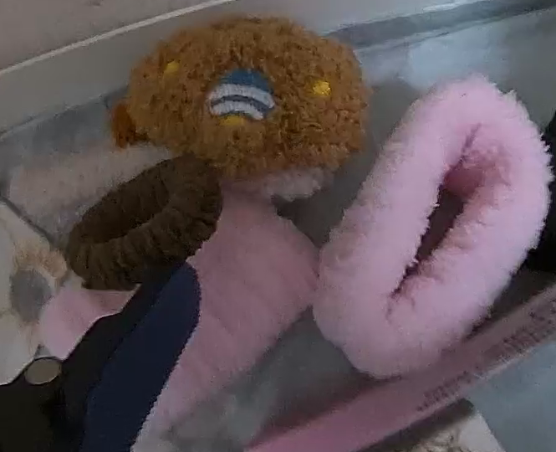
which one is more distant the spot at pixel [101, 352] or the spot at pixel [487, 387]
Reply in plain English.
The spot at pixel [487, 387], by depth.
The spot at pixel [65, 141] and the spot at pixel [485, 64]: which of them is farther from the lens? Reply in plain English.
The spot at pixel [65, 141] is the more distant one.
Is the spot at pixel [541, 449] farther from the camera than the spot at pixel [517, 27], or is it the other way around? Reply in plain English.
The spot at pixel [517, 27].
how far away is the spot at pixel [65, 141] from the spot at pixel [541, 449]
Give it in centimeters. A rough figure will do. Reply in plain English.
I'd say 19 centimetres.
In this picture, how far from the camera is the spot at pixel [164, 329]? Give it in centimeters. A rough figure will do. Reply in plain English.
10 centimetres, roughly.
